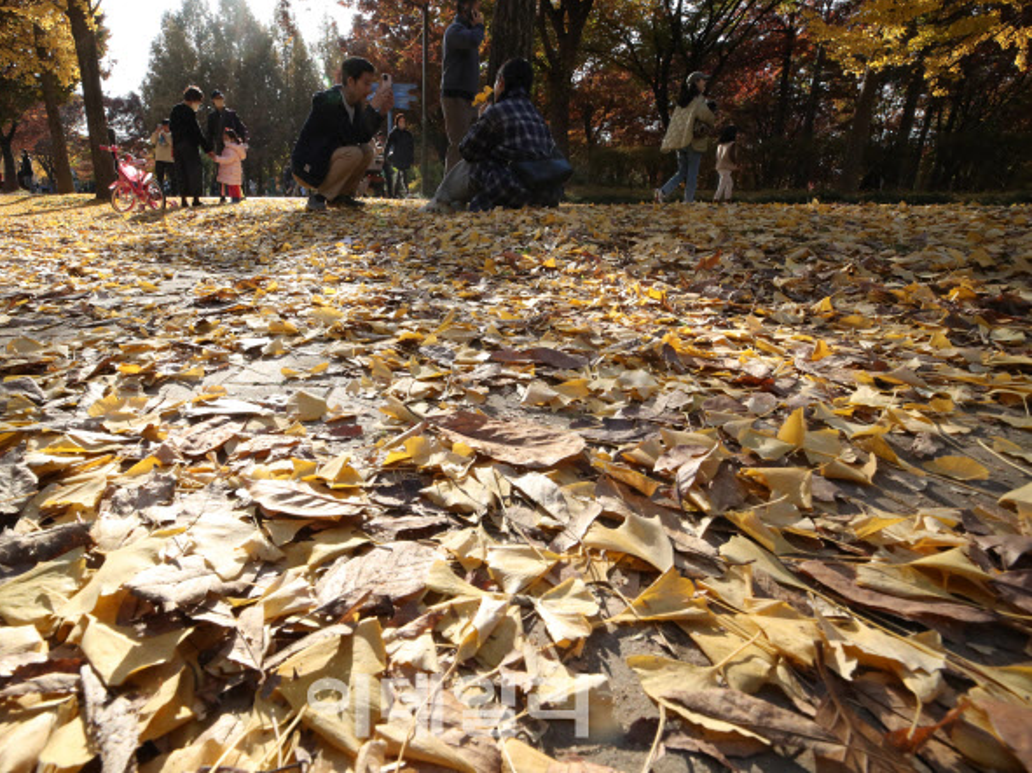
From where this photo was taken, how far away is the man holding camera at pixel (341, 136)? Round it. That's 4.8 m.
Camera-to-point (151, 590) range? Round it. The camera is 1.2 m from point (151, 590).
Given the dark blue jacket at pixel (330, 133) and the person in plaid shirt at pixel (498, 147), return the one farther from the camera. The dark blue jacket is further away.
Find the depth of point (404, 602). Round it. The depth is 1.2 m.
Depth estimate for point (529, 173), please. Round it. Roughly 3.9 m.
